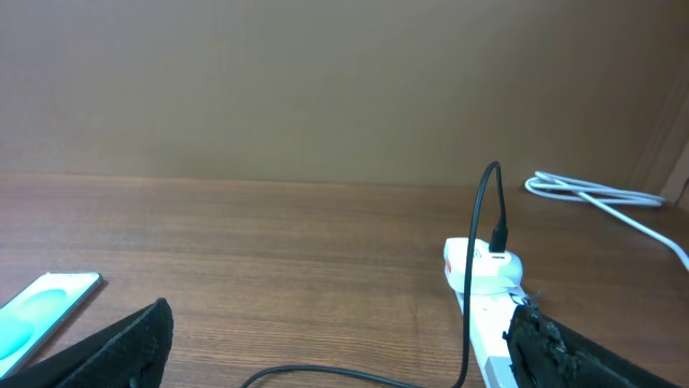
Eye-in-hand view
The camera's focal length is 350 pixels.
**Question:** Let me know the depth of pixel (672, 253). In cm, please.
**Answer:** 45.9 cm

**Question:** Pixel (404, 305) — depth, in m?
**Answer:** 0.361 m

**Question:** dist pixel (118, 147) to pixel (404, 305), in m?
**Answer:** 0.575 m

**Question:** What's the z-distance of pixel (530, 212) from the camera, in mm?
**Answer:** 553 mm

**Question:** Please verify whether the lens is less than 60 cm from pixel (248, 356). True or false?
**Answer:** true

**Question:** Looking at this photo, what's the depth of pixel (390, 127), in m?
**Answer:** 0.596 m

